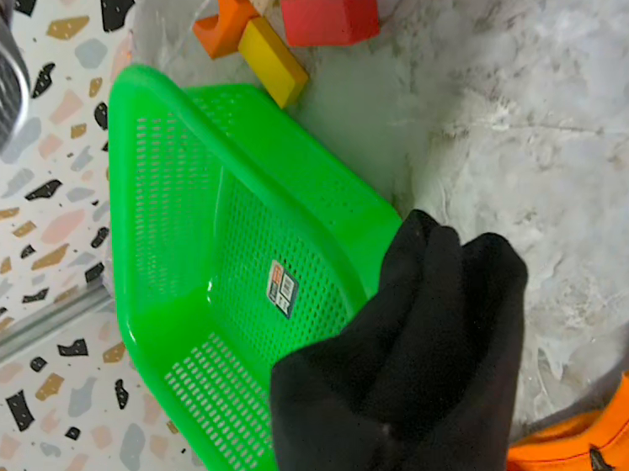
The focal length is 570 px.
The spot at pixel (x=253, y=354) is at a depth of 63.4 cm.
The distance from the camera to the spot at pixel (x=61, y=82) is 58.6 cm.
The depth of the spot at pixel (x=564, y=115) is 28.3 cm.
